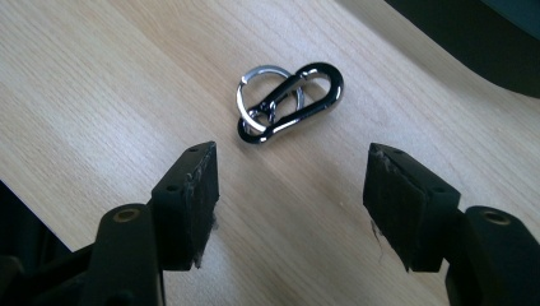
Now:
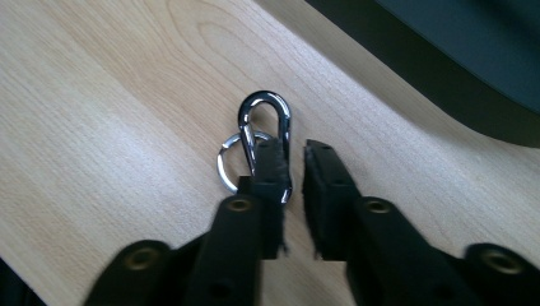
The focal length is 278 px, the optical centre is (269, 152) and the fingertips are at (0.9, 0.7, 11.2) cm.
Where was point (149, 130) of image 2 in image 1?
[172, 80]
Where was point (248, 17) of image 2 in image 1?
out of view
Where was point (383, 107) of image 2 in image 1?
[405, 60]
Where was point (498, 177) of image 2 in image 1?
[517, 129]
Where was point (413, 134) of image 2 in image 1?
[435, 87]
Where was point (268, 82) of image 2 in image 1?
[290, 34]
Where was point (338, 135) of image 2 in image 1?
[360, 87]
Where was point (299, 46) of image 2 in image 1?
out of view
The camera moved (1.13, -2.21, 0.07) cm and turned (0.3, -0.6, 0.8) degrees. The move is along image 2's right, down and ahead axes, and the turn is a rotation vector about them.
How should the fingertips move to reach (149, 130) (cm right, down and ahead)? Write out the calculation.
In image 1: (172, 80)
Lens distortion: small
Corrected for the turn = (172, 80) rotated by (-0.3, 0.6, -0.8) degrees = (174, 83)
Disparity in y = 83 - 130 = -47 px
Pixels from centre = 83 - 152 = -69 px
Depth = (focal length × move down - pixels from centre × move ahead) / disparity = (278 × (-2.21) - (-69) × 0.07) / (-47) = (-614.38 - (-4.83)) / (-47) = -609.55 / (-47) = 13.0 cm
Right of the camera = (x - centre x) × depth / focal length = (149 - 269) × 13.0 / 278 = -5.6 cm
Down from the camera = (y - centre y) × depth / focal length = (130 - 152) × 13.0 / 278 = -1.0 cm
Offset = (right, down, depth) - fingertips = (-5.6, -1.0, 13.0) - (0.9, 0.7, 11.2) = (-6.5, -1.7, 1.8) cm
Between the fingers? no
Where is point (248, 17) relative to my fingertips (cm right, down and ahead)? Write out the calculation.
In image 1: out of view, so can't triangulate
Depth by eye ≈ 13.2 cm
Right of the camera = (x - centre x) × depth / focal length = (248 - 269) × 13.2 / 278 = -1.0 cm
Down from the camera = (y - centre y) × depth / focal length = (17 - 152) × 13.2 / 278 = -6.4 cm
Offset = (right, down, depth) - fingertips = (-1.0, -6.4, 13.2) - (0.9, 0.7, 11.2) = (-1.9, -7.1, 2.0) cm
Between the fingers? no
